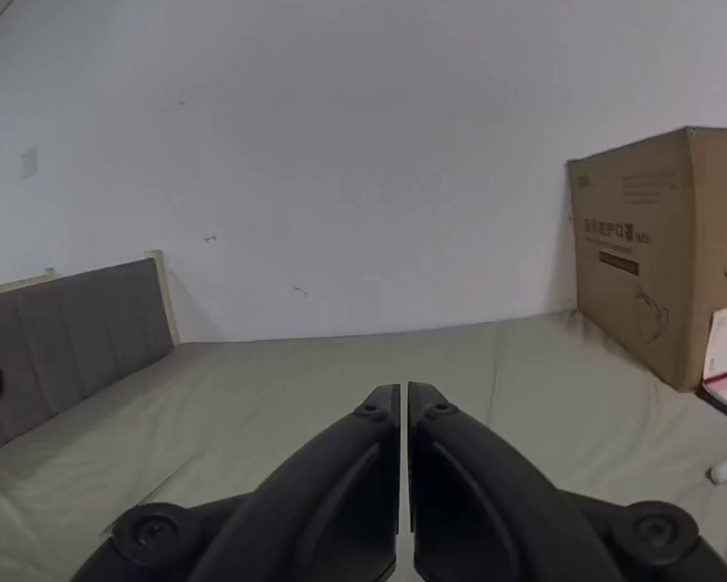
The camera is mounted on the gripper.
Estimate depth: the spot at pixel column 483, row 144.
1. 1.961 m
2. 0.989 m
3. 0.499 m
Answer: 2
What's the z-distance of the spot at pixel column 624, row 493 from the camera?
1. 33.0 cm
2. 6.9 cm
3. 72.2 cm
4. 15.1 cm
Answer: 1
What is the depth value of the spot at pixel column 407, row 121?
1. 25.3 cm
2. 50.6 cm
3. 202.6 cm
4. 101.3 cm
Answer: 4
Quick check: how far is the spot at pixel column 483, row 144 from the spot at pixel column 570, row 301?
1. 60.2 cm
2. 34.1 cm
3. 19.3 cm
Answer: 1
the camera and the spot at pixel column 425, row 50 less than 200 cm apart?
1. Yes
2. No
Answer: 1
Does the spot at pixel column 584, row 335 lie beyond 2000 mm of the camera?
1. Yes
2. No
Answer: 2
